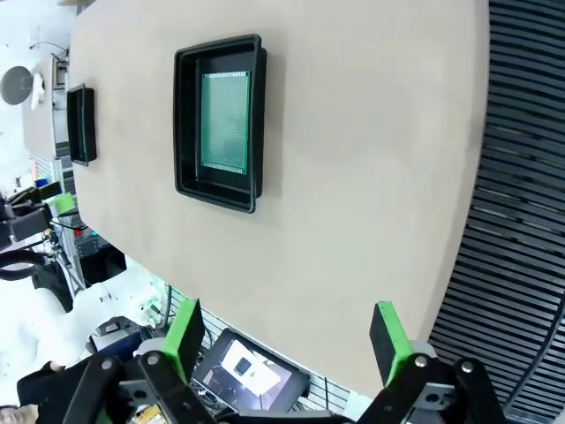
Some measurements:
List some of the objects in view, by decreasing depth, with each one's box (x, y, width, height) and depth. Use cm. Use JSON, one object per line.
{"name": "black tablet", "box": [192, 329, 118, 83], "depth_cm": 63.0}
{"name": "black plastic tray", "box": [67, 85, 30, 81], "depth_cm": 62.8}
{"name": "black plastic tray", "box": [174, 34, 93, 179], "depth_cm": 35.4}

